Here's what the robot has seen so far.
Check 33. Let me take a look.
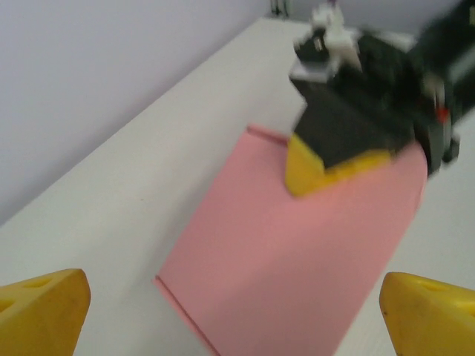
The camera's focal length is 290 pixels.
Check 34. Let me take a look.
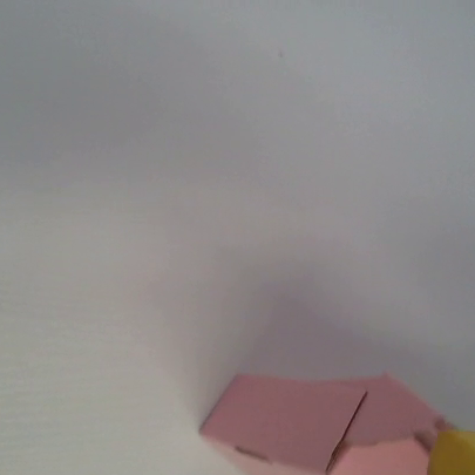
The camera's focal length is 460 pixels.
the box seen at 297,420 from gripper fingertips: 123 mm
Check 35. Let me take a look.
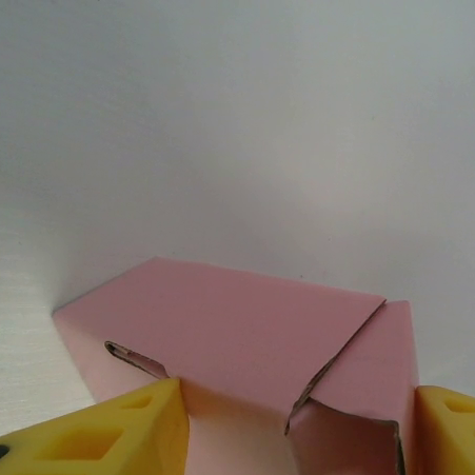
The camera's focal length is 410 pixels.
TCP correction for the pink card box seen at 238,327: Left 17 mm, up 10 mm
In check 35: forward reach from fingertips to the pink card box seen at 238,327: 15 mm
